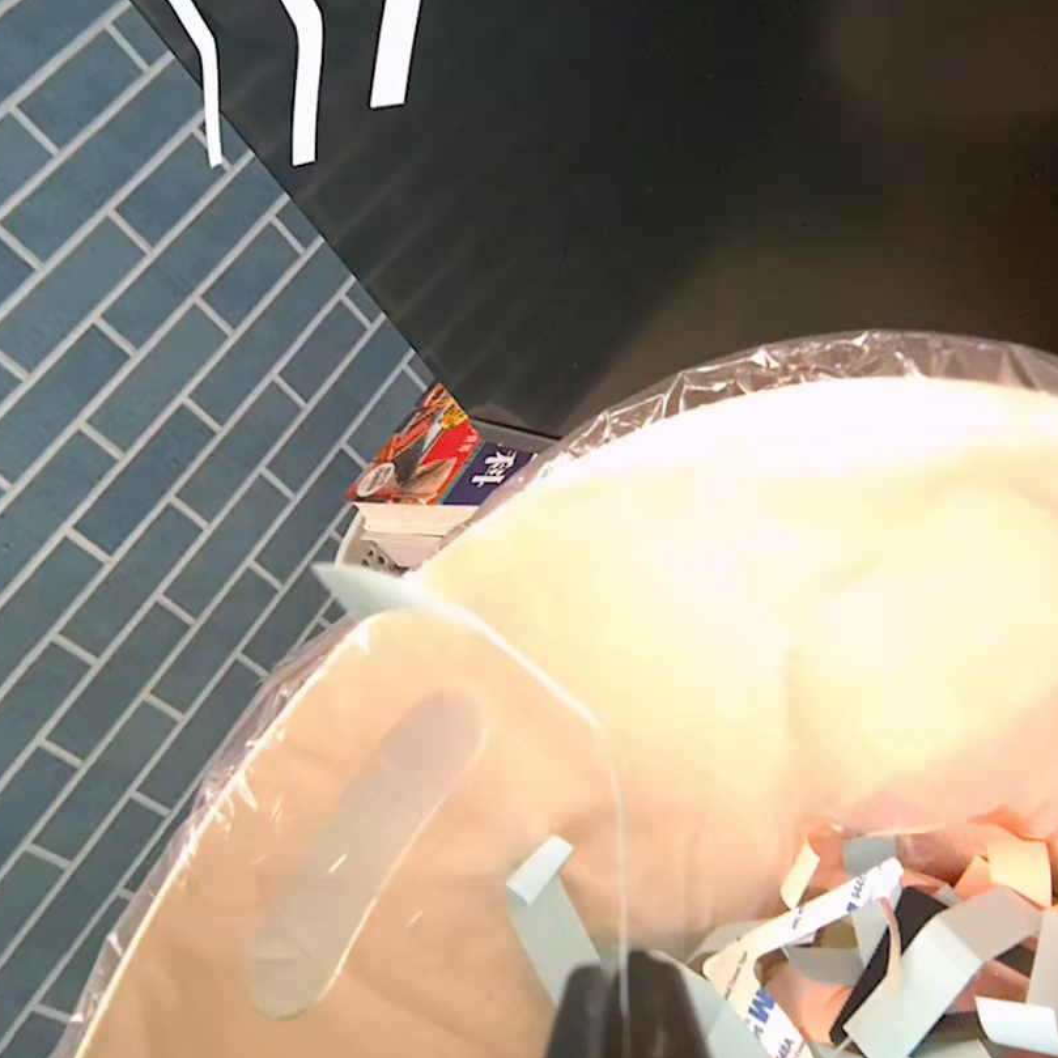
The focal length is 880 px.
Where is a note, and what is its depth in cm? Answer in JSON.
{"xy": [995, 921], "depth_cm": 27.3}
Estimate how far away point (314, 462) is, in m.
0.798
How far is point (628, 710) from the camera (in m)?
0.267
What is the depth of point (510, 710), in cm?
25.7
